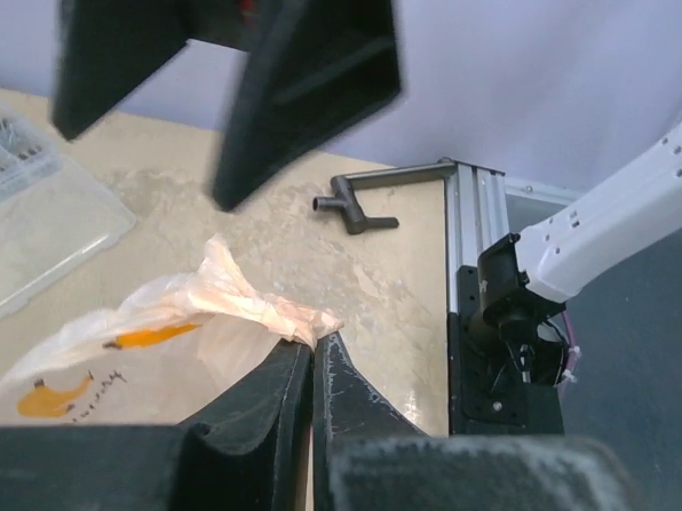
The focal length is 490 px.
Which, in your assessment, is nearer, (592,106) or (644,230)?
(644,230)

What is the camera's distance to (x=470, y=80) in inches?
25.40

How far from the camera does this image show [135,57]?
0.21 metres

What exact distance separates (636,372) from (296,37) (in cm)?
61.1

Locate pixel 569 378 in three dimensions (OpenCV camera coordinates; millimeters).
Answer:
(264, 143, 566)

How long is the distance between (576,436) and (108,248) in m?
0.57

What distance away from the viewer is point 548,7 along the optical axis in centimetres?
55.7

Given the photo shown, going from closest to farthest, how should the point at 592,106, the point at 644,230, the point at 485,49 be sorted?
the point at 644,230 → the point at 485,49 → the point at 592,106

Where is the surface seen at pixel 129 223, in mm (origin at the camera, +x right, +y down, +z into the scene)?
(-259, -39, 602)

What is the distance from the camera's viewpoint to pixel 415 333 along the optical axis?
0.58 metres

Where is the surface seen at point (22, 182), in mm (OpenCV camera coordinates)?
(-396, -91, 605)

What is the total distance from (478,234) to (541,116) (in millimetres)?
184

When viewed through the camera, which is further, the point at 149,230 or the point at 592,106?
the point at 592,106

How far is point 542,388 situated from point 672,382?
0.17 meters

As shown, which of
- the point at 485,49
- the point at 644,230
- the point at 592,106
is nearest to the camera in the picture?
the point at 644,230

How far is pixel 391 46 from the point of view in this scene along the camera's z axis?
0.546 ft

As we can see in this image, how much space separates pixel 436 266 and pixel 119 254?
39.2cm

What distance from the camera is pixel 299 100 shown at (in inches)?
6.26

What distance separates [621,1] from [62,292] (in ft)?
2.29

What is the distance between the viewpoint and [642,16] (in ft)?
1.82

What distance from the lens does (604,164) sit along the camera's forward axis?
72.0cm

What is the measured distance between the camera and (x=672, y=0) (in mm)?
537
